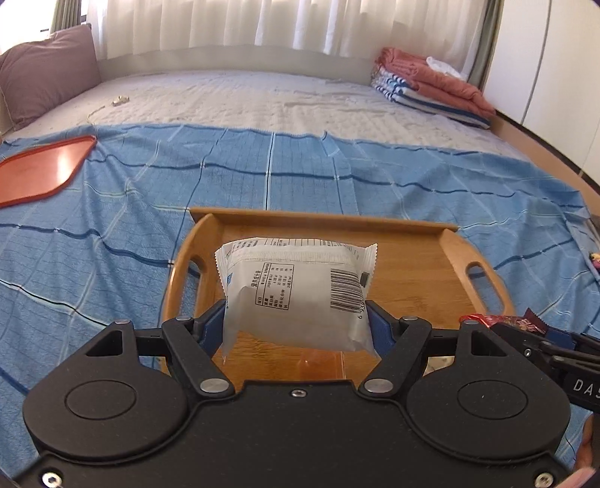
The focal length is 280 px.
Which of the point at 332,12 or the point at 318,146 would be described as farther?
the point at 332,12

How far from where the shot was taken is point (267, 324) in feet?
0.414

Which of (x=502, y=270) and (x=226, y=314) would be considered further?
(x=502, y=270)

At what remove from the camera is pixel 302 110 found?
768 millimetres

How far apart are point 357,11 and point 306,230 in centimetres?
133.3

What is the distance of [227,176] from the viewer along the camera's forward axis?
404 mm

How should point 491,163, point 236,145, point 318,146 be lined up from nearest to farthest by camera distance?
point 236,145, point 318,146, point 491,163

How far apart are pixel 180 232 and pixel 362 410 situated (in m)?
0.302

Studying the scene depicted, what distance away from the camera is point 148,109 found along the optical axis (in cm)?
67.5

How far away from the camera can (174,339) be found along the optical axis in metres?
0.081

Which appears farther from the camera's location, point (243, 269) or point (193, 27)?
point (193, 27)

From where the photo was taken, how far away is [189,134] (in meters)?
0.526

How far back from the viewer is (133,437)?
0.122ft

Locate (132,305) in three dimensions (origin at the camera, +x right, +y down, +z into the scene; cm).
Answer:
(-15.6, 6.4, 22.4)

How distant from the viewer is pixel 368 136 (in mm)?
677

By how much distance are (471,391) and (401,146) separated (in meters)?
0.689

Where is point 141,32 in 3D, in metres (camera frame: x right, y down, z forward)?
(-0.798, -1.030, 0.958)

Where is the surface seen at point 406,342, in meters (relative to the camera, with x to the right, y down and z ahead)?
(0.034, 0.034, 0.081)

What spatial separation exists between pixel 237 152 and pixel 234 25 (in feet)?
3.493

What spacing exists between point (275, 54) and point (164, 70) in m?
0.582

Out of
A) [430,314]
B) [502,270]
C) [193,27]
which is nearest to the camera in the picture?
[430,314]

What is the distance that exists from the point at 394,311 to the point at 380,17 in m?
1.494

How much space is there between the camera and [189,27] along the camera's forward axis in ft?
3.302
